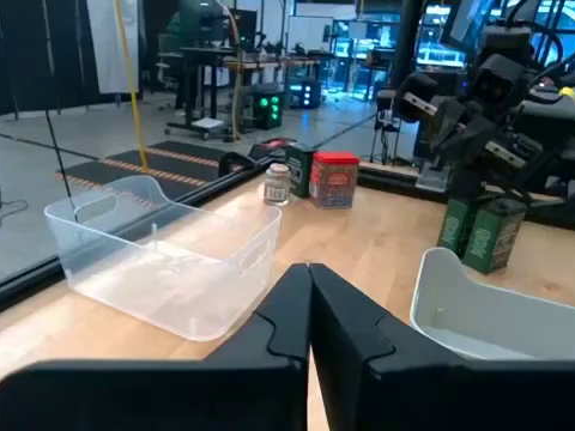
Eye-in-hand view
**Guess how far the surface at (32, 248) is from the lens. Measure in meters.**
1.99 meters

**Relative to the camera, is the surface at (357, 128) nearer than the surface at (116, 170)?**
no

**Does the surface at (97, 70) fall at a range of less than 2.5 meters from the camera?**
no

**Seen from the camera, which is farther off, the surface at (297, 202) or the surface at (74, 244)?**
the surface at (297, 202)

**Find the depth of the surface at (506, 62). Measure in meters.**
0.46 meters

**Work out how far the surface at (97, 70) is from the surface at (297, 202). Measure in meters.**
5.40 meters

